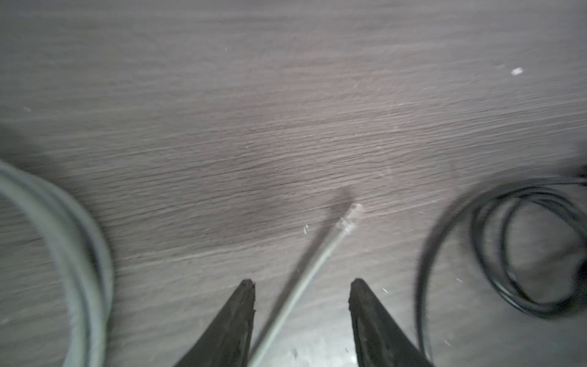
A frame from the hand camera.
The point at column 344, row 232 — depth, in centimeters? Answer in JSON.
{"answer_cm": 16}
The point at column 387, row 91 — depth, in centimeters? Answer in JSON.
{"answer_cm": 18}
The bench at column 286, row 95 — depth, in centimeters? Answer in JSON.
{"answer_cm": 17}
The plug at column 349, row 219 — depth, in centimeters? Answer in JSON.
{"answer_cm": 16}
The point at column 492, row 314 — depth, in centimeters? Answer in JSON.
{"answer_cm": 17}
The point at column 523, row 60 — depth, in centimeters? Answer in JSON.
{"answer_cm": 22}
